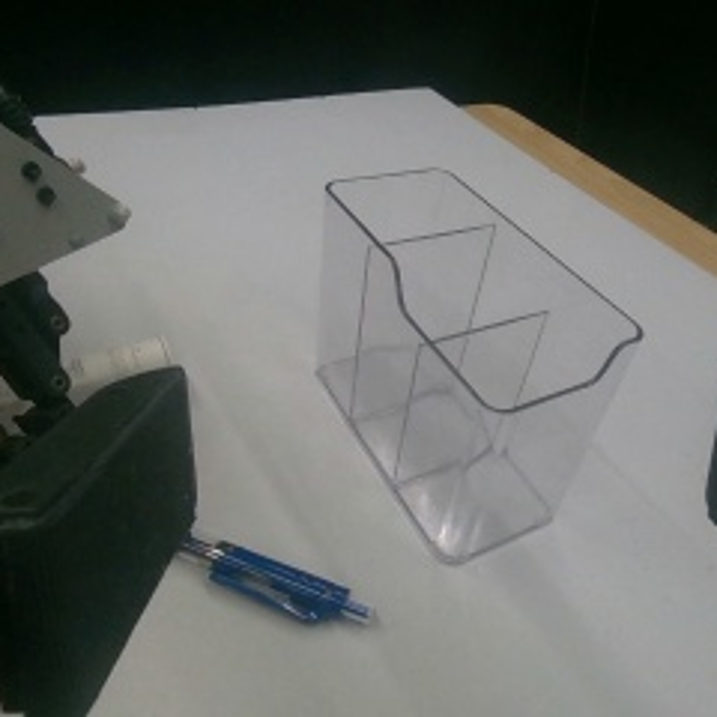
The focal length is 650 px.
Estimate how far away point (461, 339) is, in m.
0.23
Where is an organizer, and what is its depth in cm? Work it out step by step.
Location: (476, 348)
Edge pixels: (322, 266), (575, 471)
Size in the image = sqrt((575 - 322)^2 + (471 - 266)^2) = 326 px
True size ≈ 13.2 cm
Distance from the camera = focal length * true size / size in the image = 650 * 13.2 / 326 = 26.3 cm
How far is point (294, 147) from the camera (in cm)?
53.0
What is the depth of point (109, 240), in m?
0.39
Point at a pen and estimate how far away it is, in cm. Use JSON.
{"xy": [273, 584], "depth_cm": 22.9}
